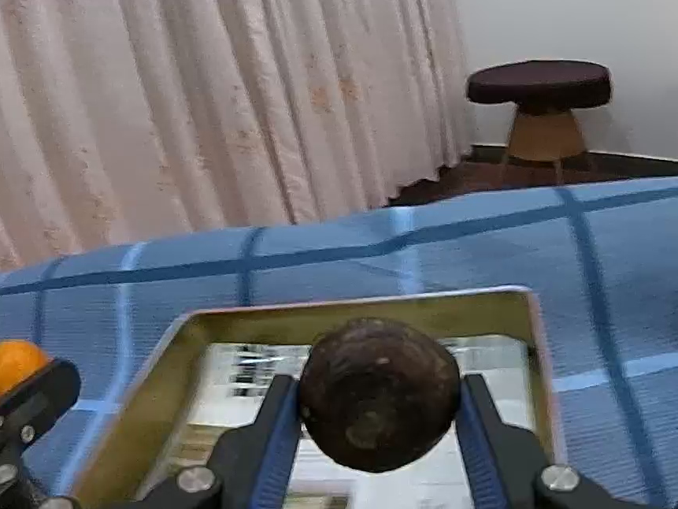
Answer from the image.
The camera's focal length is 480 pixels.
Query: Before I do anything, I need to know how wide the dark brown round fruit is. Give it in centimeters. Round it.
Result: Close to 4 centimeters.
Query: Is the orange or the dark brown round fruit the nearer one?
Result: It looks like the dark brown round fruit is nearer.
